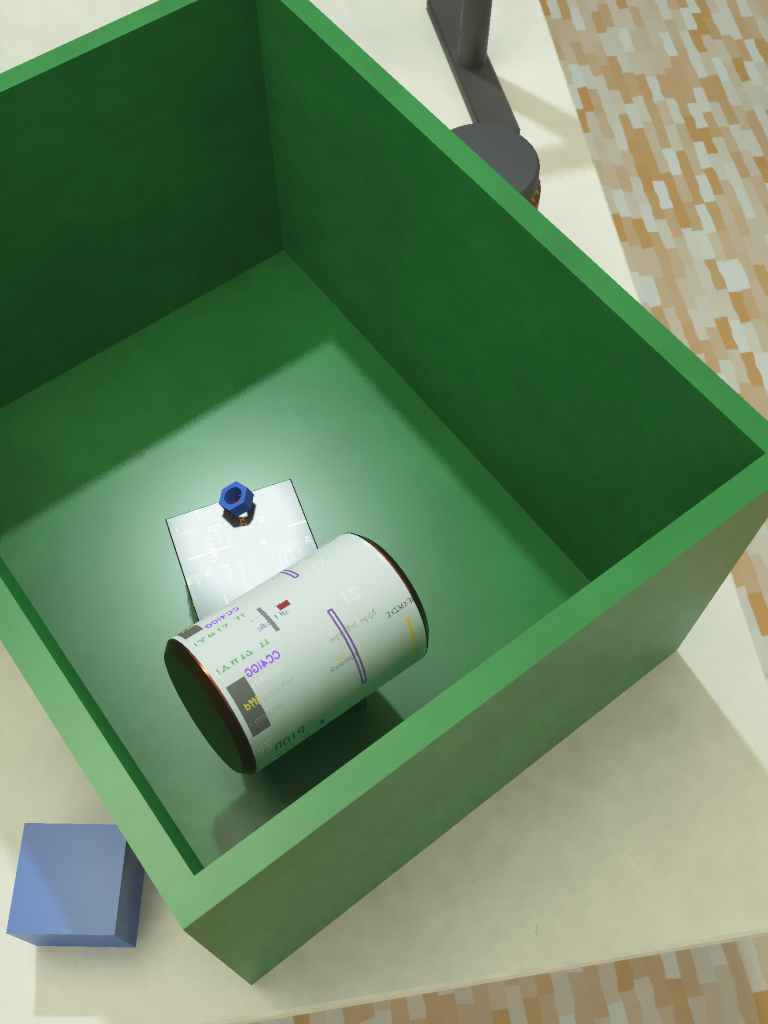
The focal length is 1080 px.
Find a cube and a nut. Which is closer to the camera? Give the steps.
Cube: pixel (76, 887), depth ≈ 52.2 cm
Nut: pixel (232, 494), depth ≈ 60.2 cm
Depths: 52.2 < 60.2
Closer to the camera: cube
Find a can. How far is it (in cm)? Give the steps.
Pixel: (297, 651)
Edges: (192, 719), (406, 576)
Apparent size = √((406 - 192)² + (719 - 576)²) = 257 px
Real size ≈ 12.4 cm
Distance from the camera = focal length × real size / apparent size = 1080 × 12.4 / 257 = 52.1 cm
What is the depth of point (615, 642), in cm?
47.7
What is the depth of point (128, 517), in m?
0.672
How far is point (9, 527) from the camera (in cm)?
66.8
